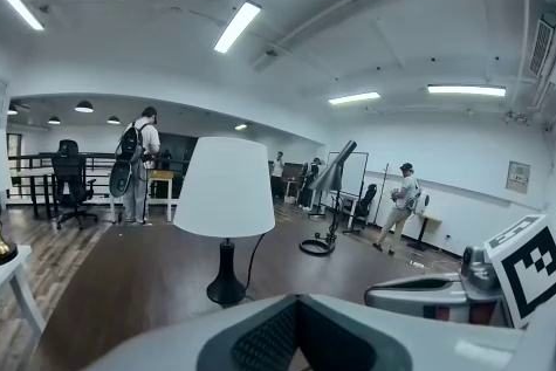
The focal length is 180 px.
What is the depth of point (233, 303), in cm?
37.7
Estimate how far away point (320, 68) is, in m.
2.956
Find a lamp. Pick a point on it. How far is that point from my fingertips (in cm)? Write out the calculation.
Where the fingertips would meet: pixel (306, 290), depth ≈ 11.0 cm
Lamp: pixel (225, 189), depth ≈ 29.2 cm
Forward = object depth - fingertip depth = 29.2 - 11.0 = 18.2 cm
Right of the fingertips ≈ -12.8 cm
Down from the fingertips ≈ -8.8 cm
Total distance = sqrt(forward^2 + right^2 + down^2) = sqrt(18.2^2 + (-12.8)^2 + (-8.8)^2) = 23.9 cm
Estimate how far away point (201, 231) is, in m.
0.279
